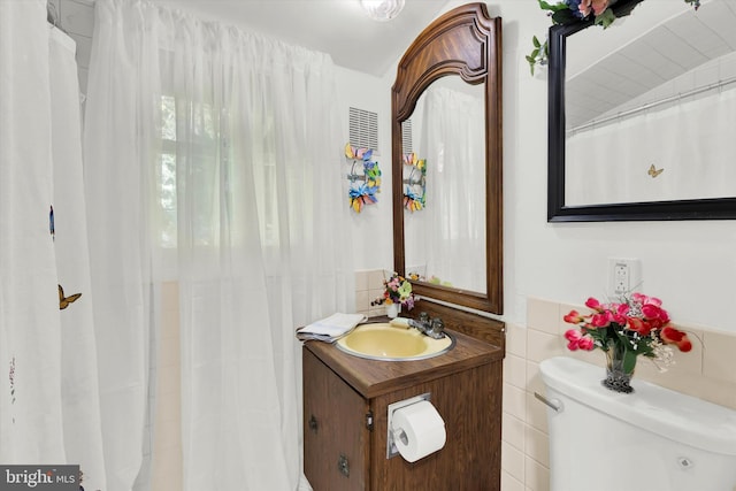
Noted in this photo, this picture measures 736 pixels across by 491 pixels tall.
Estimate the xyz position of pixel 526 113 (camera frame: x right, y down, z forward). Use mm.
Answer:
(570, -477, 1102)

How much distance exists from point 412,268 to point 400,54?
117 cm

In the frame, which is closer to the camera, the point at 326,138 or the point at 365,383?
the point at 365,383

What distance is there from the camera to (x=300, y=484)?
147cm

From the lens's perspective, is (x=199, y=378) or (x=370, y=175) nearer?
(x=199, y=378)

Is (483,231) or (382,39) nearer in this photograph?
(483,231)

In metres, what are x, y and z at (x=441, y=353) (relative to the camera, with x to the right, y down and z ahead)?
(0.27, 0.40, 1.13)

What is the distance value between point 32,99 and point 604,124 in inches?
56.2

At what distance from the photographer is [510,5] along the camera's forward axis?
1.14 meters

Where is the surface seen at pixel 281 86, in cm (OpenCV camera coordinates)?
(-41, -74, 143)

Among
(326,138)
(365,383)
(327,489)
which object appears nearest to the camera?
(365,383)

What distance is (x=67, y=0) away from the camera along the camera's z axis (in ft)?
3.73

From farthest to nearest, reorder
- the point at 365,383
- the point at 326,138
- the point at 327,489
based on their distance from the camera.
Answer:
the point at 326,138
the point at 327,489
the point at 365,383

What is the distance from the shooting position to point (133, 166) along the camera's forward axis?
117cm

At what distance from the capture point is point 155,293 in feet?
4.00

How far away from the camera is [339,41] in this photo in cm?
154

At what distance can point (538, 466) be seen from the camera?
1.08 m

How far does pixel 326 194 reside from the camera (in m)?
1.54

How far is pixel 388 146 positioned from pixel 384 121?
15cm

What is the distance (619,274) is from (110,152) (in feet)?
5.76

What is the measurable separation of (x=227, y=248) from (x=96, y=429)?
2.40 ft

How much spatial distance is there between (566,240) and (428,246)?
2.18 ft

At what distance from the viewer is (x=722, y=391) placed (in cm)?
71
